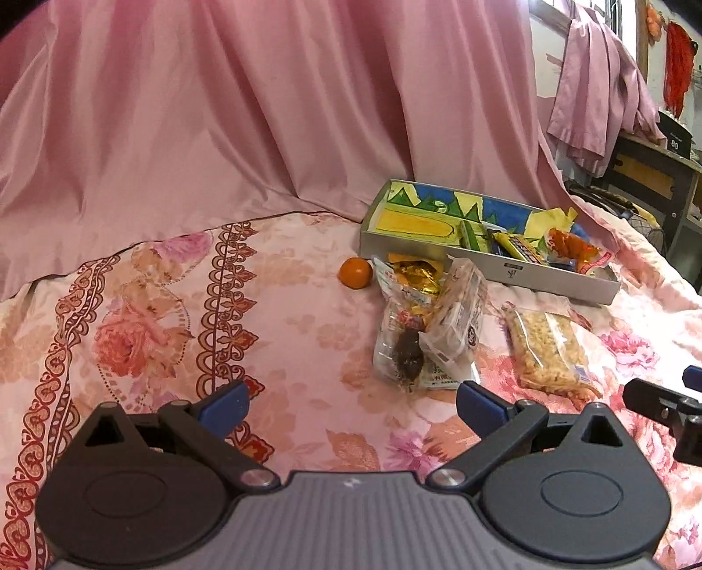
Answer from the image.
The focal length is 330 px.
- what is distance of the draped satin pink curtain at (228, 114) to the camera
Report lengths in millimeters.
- 443 mm.
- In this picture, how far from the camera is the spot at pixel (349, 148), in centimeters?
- 52.2 cm.
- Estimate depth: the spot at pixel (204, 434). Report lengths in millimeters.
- 73 mm.
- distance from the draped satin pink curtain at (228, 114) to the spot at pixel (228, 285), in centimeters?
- 33.0 cm.
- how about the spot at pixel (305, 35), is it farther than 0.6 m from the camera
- No.
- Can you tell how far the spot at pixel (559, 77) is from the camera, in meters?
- 0.585 m.
